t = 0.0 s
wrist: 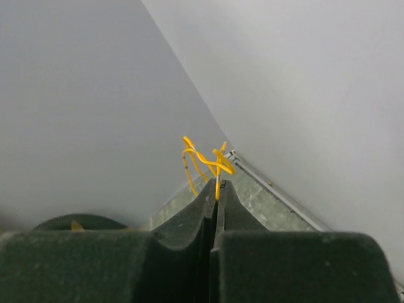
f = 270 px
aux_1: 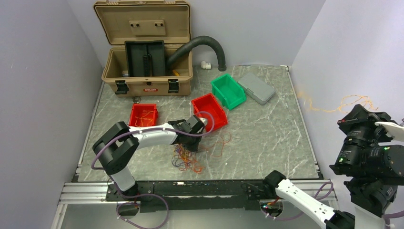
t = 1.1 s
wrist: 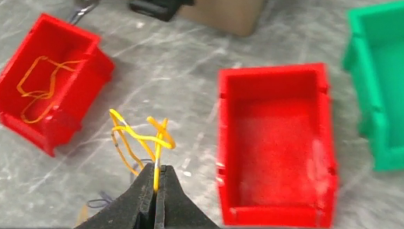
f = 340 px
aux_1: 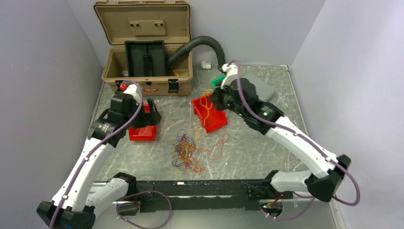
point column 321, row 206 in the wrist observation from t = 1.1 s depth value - 37.4 centimeters
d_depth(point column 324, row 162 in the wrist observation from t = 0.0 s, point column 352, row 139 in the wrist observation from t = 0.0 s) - 10.4 centimeters
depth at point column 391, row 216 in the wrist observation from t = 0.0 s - 35.7 centimeters
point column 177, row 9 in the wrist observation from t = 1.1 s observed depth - 38.9 centimeters
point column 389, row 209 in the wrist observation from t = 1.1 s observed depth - 40.2 centimeters
